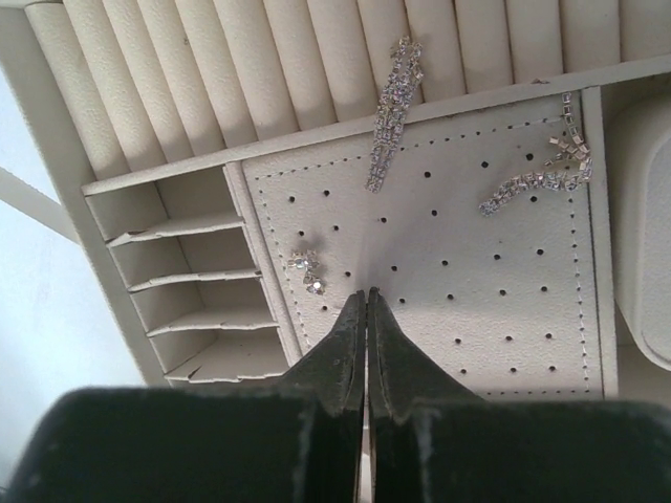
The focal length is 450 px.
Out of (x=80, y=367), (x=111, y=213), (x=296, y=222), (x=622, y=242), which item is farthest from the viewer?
(x=80, y=367)

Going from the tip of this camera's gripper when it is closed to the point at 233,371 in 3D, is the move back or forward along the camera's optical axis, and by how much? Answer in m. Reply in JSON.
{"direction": "forward", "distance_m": 0.034}

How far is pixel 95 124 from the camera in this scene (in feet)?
0.544

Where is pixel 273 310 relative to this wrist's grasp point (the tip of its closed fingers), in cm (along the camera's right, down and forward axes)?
(-3.3, 0.4, 1.5)

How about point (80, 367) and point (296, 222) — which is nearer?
point (296, 222)

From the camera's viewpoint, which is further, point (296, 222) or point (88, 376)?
point (88, 376)

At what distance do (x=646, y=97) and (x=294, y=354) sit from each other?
0.459ft

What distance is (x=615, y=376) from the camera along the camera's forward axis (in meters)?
0.131

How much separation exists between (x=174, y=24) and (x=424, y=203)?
0.097m

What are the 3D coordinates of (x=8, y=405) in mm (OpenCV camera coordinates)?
(-265, 125, 388)

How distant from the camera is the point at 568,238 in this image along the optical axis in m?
0.123

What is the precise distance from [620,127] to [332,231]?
0.290 feet

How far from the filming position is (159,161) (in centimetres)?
16.6

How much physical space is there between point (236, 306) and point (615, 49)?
157 mm

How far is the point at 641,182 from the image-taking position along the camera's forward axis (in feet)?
0.342

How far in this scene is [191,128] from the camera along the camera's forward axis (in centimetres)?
15.7

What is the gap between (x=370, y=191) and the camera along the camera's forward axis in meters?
0.138

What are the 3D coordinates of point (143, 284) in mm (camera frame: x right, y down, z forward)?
(-74, 13, 180)

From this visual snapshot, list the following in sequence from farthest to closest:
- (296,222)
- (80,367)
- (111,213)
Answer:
(80,367) → (111,213) → (296,222)

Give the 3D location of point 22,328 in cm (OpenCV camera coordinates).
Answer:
(-22.5, 5.6, 34.2)

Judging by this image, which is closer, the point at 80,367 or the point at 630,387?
the point at 630,387

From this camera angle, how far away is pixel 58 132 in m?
0.164

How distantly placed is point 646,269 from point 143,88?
164 mm

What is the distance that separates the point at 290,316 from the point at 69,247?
0.201 metres

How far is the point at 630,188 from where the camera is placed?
10.8cm

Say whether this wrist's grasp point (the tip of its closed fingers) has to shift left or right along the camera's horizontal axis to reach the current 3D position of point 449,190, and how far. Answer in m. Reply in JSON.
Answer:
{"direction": "right", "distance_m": 0.023}

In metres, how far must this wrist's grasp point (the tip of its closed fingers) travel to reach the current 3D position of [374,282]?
0.007
